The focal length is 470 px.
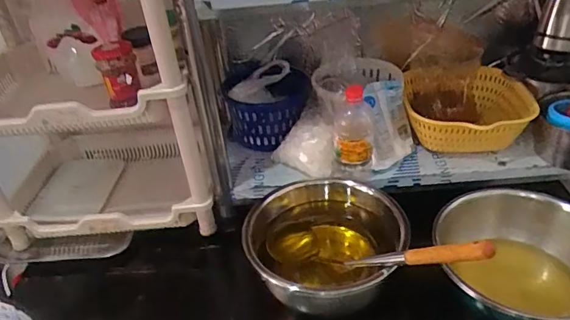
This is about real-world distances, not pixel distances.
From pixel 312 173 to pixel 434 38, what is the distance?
0.414 m

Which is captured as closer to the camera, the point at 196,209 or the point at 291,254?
the point at 291,254

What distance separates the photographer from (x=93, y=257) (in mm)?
868

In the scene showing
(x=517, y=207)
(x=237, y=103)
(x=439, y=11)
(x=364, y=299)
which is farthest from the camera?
(x=439, y=11)

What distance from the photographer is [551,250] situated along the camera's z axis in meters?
0.736

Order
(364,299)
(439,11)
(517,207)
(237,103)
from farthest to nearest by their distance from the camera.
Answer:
(439,11) → (237,103) → (517,207) → (364,299)

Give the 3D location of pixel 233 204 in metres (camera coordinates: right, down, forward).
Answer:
(-0.095, 0.083, 0.862)

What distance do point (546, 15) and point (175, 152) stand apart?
83.7cm

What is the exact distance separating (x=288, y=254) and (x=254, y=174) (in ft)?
0.648

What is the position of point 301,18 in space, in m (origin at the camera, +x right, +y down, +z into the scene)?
(0.034, -0.290, 0.956)

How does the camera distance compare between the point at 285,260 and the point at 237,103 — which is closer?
the point at 285,260

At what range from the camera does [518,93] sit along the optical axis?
87.8 centimetres

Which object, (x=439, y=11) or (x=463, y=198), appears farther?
(x=439, y=11)

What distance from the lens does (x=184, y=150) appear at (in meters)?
0.803

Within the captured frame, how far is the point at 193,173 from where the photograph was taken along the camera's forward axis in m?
0.847

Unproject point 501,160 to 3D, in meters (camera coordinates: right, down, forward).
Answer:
(0.400, 0.002, 0.862)

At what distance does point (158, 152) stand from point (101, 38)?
316 millimetres

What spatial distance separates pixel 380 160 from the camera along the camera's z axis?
859mm

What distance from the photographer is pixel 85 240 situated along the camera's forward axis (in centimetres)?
91.2

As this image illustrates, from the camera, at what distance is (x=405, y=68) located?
101.4cm

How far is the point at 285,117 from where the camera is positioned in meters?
0.907

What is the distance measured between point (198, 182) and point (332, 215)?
9.96 inches

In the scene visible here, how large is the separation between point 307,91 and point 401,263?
407mm
